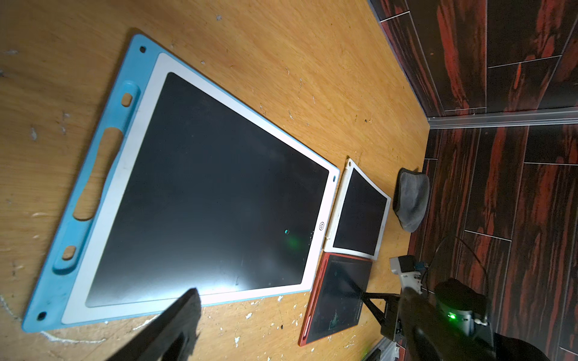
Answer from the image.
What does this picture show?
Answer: Three tablets with dark screens lie on a wooden table next to a dark grey item, with a robot arm nearby and dark reddish-brown tiles beyond the table.
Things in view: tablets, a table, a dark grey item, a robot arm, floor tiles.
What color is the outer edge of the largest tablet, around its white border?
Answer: Blue
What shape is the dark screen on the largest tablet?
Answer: A rectangle
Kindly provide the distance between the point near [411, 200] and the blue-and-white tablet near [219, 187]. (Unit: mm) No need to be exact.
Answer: 596 mm
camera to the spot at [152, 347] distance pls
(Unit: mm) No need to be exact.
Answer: 65 mm
